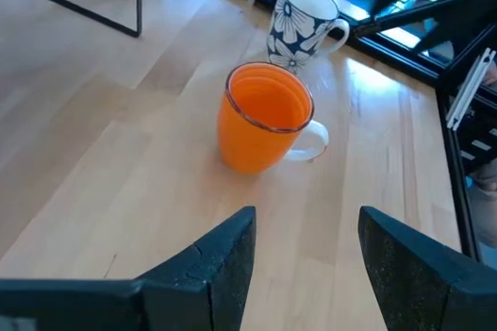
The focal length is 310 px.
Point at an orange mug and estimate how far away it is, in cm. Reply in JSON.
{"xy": [266, 113], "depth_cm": 33.9}
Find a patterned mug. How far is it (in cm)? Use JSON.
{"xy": [306, 11], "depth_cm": 40.0}
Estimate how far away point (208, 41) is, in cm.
46.3
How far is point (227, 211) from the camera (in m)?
0.325
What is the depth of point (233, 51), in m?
0.471
